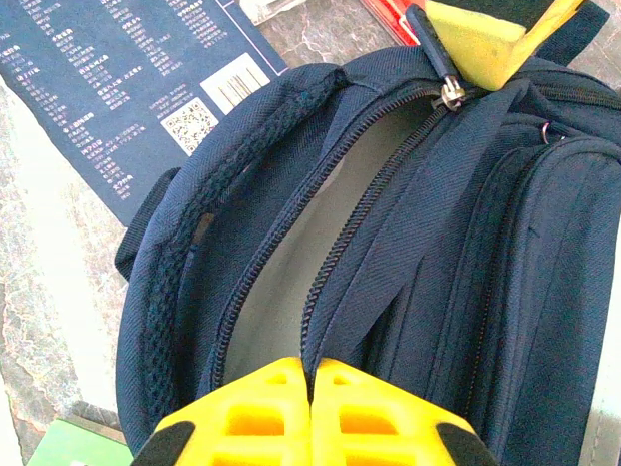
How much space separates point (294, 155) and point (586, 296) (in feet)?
0.374

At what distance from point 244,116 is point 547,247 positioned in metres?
0.114

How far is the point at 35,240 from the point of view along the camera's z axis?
0.662 feet

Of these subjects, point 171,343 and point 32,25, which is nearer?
point 171,343

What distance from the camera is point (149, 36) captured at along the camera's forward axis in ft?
0.695

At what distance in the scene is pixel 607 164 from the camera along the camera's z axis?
0.503 ft

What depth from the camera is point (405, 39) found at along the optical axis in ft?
0.817

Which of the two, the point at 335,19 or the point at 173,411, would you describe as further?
the point at 335,19

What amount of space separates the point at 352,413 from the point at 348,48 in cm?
23.1

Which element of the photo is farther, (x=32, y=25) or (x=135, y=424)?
(x=32, y=25)

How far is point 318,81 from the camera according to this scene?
13.1 centimetres

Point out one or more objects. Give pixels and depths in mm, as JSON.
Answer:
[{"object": "metal slider", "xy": [451, 93], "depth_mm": 132}]

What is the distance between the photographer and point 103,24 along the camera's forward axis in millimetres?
207

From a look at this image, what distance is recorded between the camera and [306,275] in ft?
0.394

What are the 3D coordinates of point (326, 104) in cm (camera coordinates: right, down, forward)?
(0.5, -4.4, 13.4)

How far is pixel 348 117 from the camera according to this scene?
0.120 metres

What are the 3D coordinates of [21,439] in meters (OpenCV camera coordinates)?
(-0.142, 0.102, 0.193)

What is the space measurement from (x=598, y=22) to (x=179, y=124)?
0.253 m
